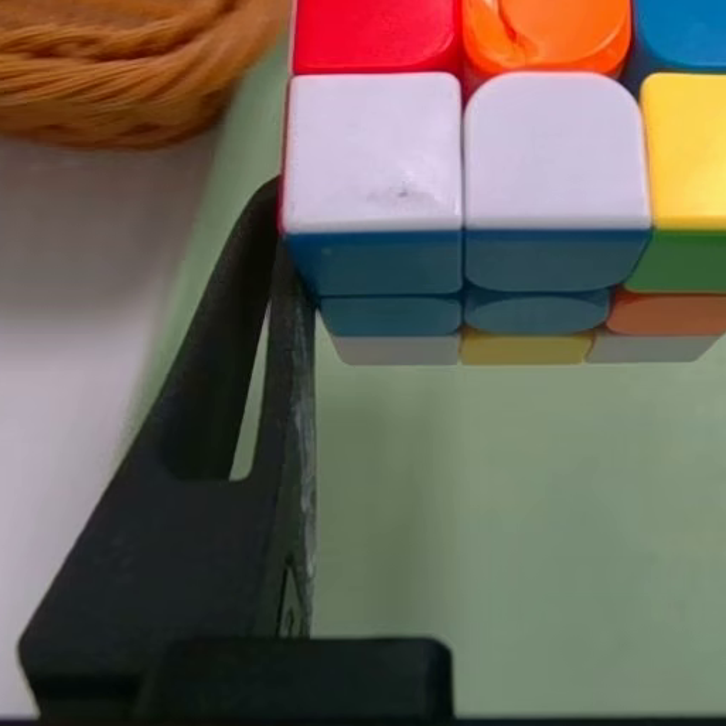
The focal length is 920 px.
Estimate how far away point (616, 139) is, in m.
0.101
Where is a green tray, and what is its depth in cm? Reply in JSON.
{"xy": [554, 528], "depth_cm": 22.7}
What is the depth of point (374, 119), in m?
0.103
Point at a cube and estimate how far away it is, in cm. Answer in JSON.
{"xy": [372, 150], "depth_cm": 10.1}
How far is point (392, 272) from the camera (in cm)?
11.0
